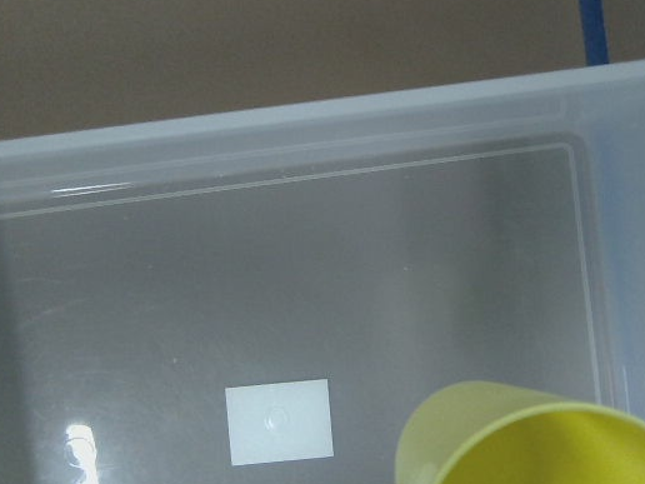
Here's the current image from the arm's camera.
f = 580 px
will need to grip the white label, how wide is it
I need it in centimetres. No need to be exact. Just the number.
5

